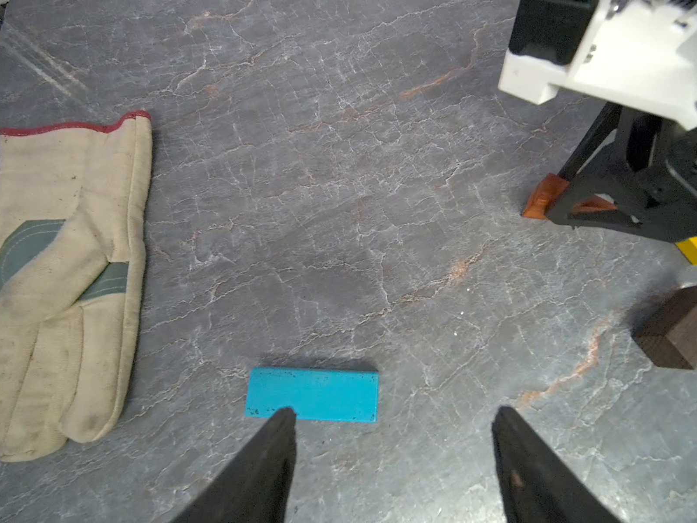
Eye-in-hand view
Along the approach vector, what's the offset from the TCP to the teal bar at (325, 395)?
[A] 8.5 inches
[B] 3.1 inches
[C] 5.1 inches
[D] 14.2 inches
[B] 3.1 inches

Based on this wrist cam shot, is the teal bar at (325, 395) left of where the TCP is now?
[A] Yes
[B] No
[A] Yes

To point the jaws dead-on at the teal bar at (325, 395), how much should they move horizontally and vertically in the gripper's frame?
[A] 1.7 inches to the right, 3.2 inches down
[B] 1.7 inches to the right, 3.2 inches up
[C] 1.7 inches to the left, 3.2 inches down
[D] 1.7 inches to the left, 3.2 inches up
[C] 1.7 inches to the left, 3.2 inches down

